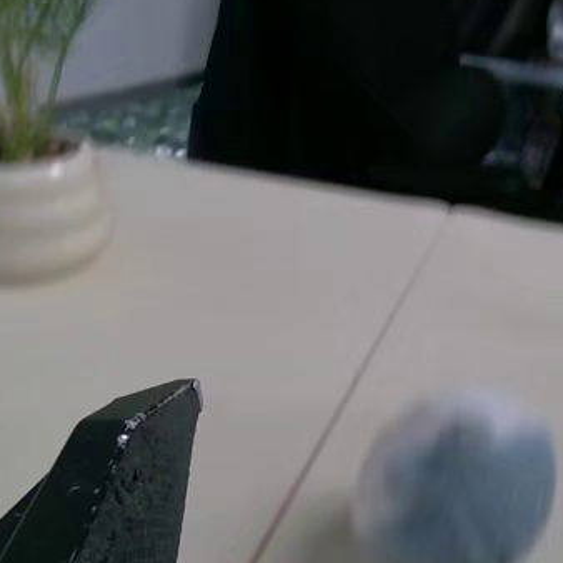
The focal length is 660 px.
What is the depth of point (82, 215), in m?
0.418
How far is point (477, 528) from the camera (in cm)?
20.5
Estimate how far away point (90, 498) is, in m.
0.065
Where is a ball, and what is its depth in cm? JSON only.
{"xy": [453, 498], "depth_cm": 20.3}
